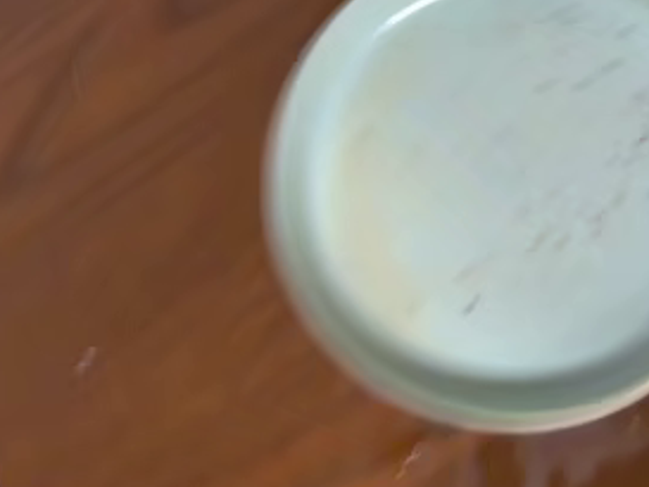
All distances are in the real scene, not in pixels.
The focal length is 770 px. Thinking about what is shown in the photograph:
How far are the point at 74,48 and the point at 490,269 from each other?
0.26 meters

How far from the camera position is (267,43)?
36.7cm

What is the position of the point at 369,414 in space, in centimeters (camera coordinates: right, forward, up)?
(2.0, 34.0, -7.5)

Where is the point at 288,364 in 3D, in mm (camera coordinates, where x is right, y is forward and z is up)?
(-16, 357, -55)

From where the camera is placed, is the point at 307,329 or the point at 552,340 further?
the point at 307,329

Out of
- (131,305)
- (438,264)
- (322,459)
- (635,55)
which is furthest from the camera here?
(131,305)

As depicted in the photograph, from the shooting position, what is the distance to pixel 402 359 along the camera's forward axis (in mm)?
318

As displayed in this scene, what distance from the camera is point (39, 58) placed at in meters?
0.43

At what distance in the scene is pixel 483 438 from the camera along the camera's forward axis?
318mm

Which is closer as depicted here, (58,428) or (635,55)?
(635,55)

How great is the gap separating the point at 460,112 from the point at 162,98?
6.31 inches

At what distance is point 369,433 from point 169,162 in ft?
0.54

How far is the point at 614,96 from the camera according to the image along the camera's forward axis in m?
0.28

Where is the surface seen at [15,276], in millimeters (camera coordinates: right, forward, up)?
(-167, 430, -18)

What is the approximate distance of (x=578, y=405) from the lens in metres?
0.28

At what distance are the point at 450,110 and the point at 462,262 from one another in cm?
6.2

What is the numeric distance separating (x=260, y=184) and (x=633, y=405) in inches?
7.46

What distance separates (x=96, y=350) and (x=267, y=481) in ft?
0.38

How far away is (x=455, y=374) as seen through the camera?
0.31 metres

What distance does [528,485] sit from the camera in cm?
31.0

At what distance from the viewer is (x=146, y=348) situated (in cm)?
39.1

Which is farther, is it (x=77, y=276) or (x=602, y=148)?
(x=77, y=276)

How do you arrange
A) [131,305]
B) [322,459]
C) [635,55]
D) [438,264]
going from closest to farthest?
[635,55] → [438,264] → [322,459] → [131,305]
